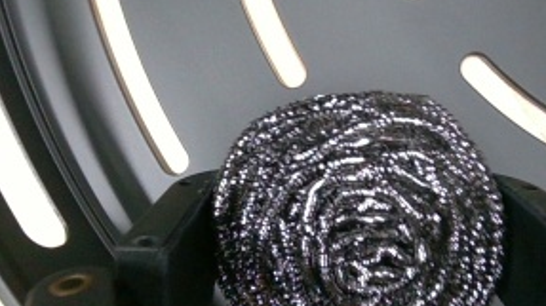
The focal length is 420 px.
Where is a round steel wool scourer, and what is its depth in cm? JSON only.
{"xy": [358, 210], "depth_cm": 6.5}
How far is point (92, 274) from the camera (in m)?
0.064
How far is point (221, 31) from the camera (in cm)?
11.6
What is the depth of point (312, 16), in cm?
11.4
